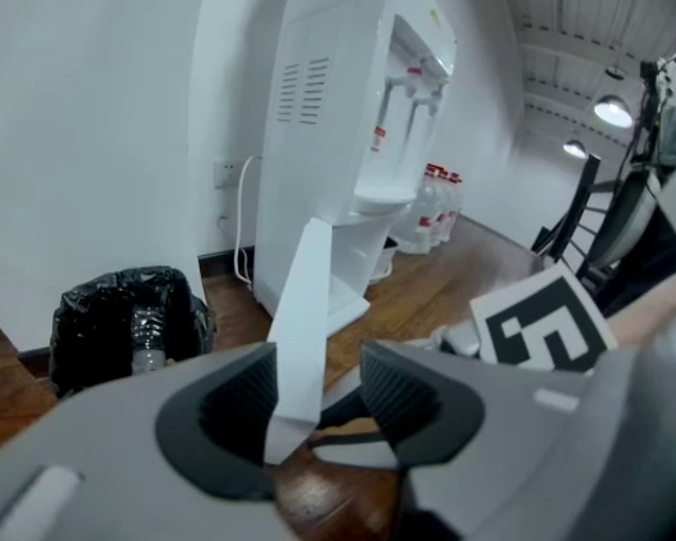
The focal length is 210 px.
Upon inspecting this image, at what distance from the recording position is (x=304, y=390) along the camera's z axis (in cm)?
12.4

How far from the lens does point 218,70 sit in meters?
0.318

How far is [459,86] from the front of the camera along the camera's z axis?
41.68 inches

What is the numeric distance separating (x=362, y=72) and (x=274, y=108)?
22.4 cm

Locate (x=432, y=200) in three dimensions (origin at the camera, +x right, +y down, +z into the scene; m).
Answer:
(0.516, -0.360, 1.040)

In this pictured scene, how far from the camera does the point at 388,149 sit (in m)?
0.358

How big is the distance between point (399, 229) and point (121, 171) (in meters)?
1.185

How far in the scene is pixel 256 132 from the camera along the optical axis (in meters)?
0.487

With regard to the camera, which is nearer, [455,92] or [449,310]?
[449,310]

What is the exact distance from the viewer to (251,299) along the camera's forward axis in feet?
2.073

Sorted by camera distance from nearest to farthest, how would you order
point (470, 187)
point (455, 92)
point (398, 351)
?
point (398, 351), point (455, 92), point (470, 187)

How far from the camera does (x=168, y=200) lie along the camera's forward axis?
26.2 cm

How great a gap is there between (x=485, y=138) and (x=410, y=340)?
2.581 m

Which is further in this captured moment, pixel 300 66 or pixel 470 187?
pixel 470 187

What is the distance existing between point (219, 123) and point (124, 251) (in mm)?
406

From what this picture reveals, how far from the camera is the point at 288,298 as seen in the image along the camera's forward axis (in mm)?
190

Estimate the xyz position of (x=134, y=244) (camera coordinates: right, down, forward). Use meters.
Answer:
(-0.346, -0.034, 0.252)
